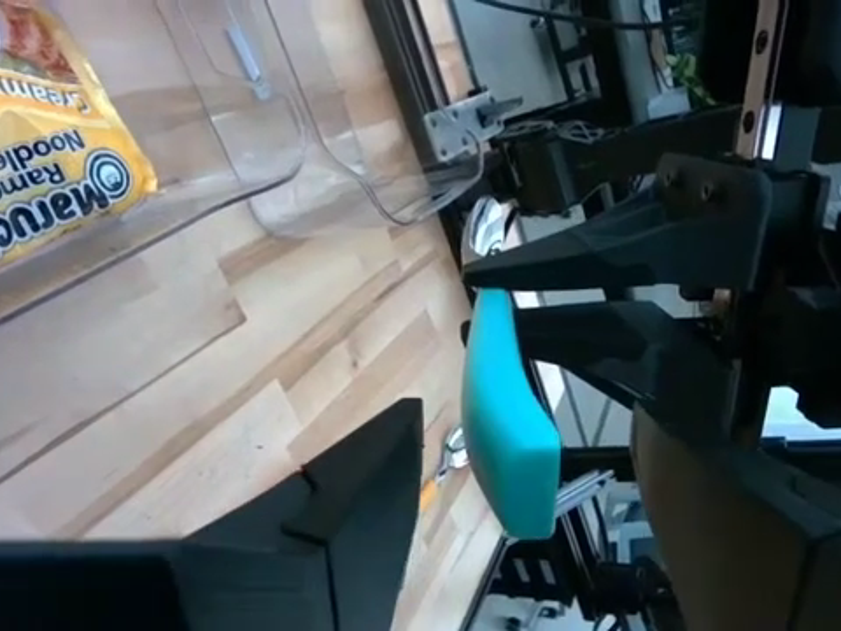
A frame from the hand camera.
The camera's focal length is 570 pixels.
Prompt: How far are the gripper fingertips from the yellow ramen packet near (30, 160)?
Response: ~24.1 cm

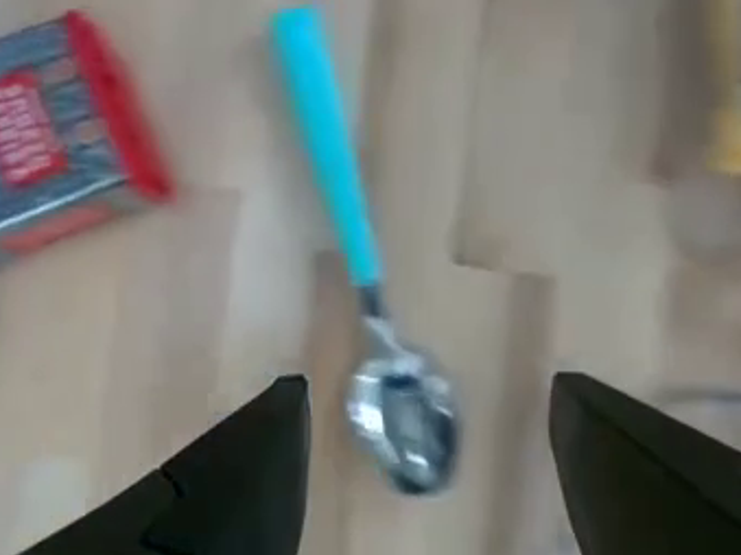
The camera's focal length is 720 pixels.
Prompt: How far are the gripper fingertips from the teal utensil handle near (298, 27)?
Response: ~20.8 cm

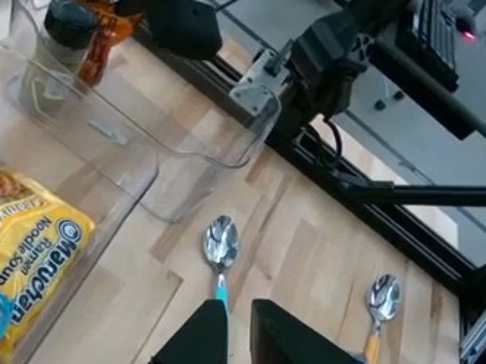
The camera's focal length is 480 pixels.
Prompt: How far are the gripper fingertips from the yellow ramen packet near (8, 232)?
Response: ~26.7 cm

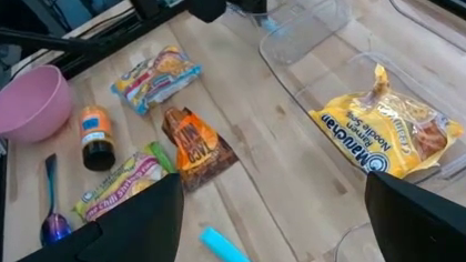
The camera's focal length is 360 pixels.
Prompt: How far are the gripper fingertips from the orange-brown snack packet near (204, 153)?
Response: ~38.7 cm

